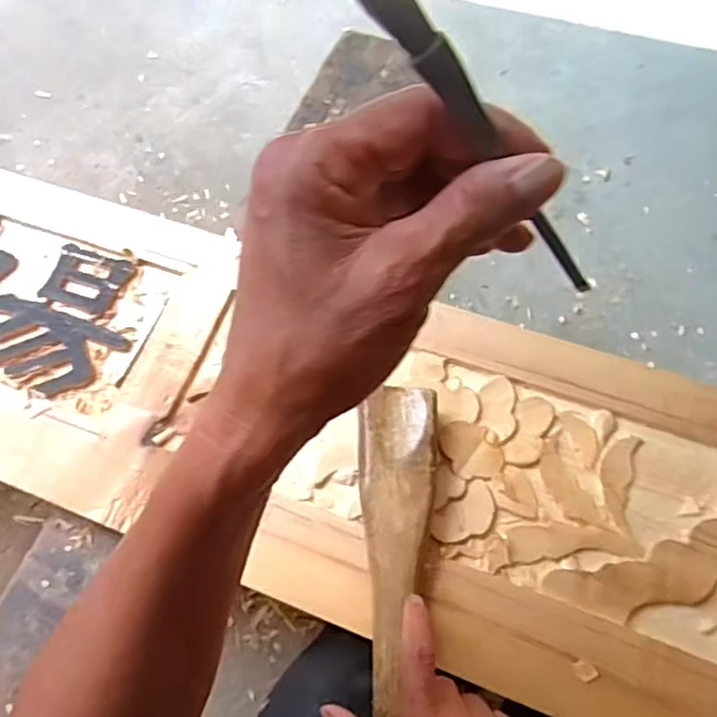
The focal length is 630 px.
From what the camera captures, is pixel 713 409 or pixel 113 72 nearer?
pixel 713 409

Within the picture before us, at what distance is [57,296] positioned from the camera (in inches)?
24.29

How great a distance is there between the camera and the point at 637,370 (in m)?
0.569

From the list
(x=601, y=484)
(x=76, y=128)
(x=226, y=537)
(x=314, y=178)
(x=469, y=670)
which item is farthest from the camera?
(x=76, y=128)

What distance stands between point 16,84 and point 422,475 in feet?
5.203

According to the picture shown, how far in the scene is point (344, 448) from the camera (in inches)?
21.68

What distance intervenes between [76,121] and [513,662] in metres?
1.486

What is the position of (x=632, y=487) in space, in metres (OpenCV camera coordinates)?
(0.227, 0.107, 0.546)

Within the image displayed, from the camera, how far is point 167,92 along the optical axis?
150.8 centimetres

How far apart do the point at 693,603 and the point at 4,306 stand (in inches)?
26.26

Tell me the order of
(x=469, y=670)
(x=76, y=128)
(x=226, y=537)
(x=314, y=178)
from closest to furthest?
1. (x=314, y=178)
2. (x=226, y=537)
3. (x=469, y=670)
4. (x=76, y=128)

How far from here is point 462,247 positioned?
0.687 ft

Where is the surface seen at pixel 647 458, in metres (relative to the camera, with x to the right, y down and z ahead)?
(0.243, 0.084, 0.555)

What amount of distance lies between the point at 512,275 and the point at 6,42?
4.737ft

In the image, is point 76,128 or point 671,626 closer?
point 671,626

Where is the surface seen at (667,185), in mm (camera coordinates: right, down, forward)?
(674, -380, 1419)

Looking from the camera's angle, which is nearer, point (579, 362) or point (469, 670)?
point (469, 670)

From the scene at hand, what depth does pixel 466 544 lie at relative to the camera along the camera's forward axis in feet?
1.727

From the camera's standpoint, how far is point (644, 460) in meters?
0.555

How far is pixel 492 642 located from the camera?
49.1 cm

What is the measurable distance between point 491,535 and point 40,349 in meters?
0.446

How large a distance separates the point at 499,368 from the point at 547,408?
54 mm

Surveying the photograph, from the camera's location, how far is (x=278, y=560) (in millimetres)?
504
